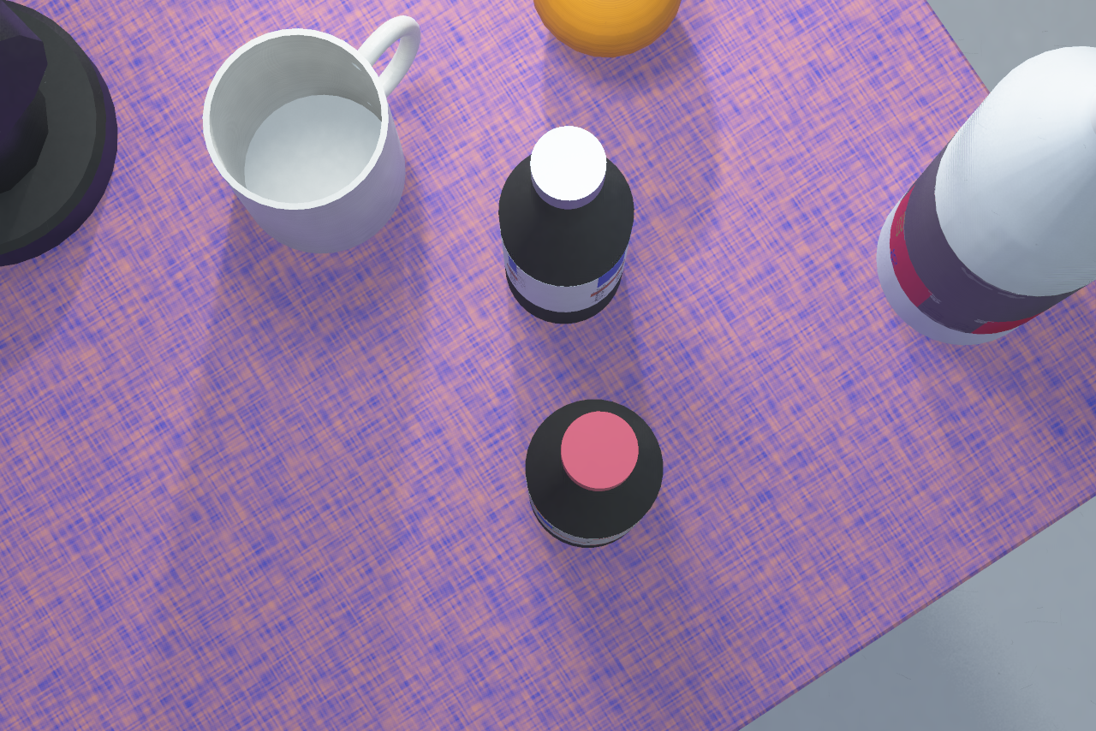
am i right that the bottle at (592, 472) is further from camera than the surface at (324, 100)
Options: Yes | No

No

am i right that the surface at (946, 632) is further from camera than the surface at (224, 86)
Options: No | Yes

Yes

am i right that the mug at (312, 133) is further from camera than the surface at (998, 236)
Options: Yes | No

Yes

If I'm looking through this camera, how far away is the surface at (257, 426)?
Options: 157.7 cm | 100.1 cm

100.1 cm

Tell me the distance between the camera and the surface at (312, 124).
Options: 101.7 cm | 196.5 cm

101.7 cm

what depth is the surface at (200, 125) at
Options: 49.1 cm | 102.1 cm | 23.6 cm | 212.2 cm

102.1 cm

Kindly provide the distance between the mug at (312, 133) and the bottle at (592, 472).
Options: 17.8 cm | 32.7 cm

32.7 cm

